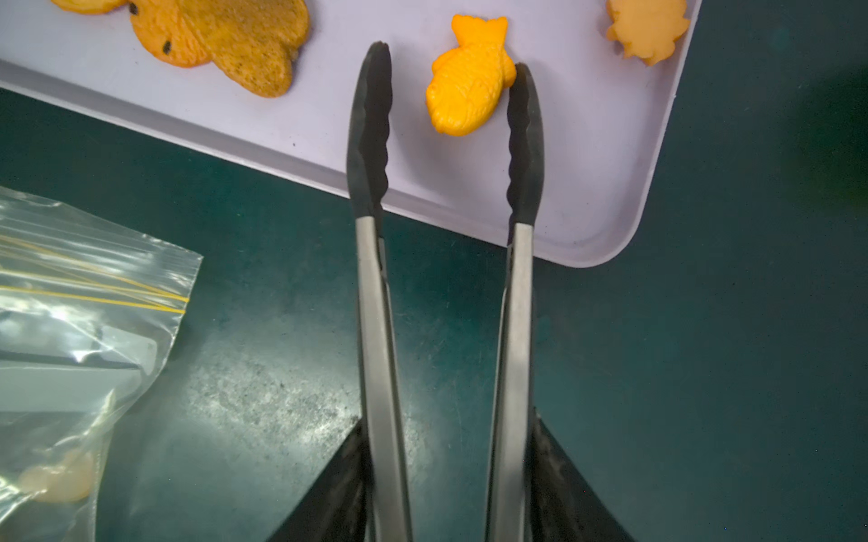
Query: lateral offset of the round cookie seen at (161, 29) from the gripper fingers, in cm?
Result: It comes to 13.3 cm to the left.
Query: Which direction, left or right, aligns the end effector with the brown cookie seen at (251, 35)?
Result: Hmm, left.
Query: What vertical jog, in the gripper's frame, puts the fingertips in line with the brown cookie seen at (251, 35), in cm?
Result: Go 11.4 cm up.
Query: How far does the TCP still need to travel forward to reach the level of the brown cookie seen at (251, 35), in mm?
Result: 107 mm.
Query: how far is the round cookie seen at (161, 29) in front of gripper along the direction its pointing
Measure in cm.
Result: Approx. 10.7 cm.
